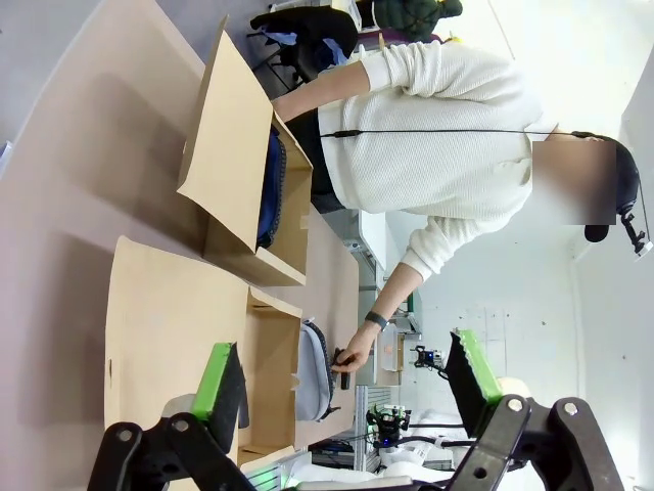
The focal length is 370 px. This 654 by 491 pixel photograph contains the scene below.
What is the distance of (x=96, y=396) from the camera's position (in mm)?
337

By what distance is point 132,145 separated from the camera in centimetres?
44.6

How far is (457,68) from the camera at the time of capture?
2.339 ft

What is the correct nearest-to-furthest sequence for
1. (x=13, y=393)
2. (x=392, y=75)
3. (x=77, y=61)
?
(x=13, y=393) → (x=77, y=61) → (x=392, y=75)

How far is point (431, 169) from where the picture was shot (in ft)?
2.758

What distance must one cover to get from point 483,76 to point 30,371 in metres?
0.926

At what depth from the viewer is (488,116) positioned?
0.738m

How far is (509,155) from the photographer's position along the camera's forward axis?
777 millimetres

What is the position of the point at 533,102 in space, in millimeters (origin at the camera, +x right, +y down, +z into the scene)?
(498, -348, 709)

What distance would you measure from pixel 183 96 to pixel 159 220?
0.780 feet

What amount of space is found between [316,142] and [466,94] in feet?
1.275

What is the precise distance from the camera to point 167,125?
0.529m

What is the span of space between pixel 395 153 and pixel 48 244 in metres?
0.740

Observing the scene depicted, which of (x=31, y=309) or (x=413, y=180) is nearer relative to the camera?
(x=31, y=309)

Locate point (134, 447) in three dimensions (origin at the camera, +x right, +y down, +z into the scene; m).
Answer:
(-0.048, 0.051, 0.080)

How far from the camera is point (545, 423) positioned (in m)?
0.083

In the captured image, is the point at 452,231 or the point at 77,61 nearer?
the point at 77,61

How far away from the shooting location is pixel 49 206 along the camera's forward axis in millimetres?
311

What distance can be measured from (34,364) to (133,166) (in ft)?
0.948

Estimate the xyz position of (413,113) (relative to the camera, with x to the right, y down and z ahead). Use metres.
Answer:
(0.217, -0.322, 0.791)

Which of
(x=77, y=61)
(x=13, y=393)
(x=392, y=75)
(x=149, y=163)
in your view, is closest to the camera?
(x=13, y=393)

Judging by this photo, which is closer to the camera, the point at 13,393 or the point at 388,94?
the point at 13,393

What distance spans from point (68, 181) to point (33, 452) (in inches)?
11.22
